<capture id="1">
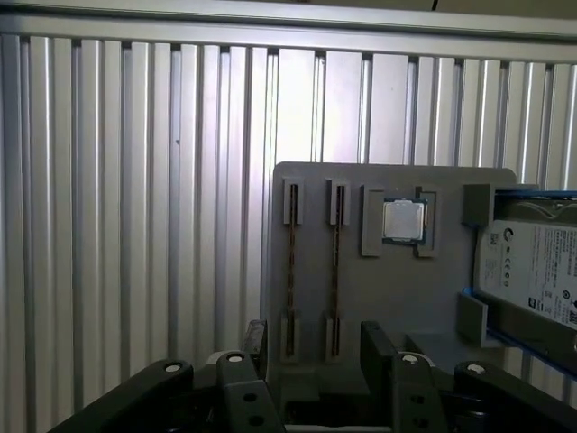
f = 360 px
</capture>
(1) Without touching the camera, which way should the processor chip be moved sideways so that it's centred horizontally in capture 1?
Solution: left
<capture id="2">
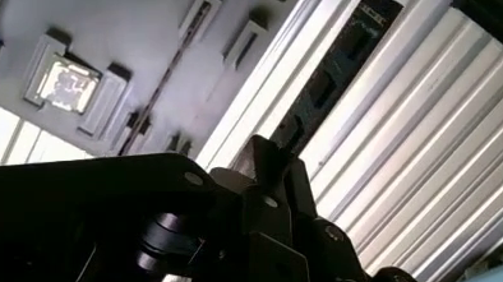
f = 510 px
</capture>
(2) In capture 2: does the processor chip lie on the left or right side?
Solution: left
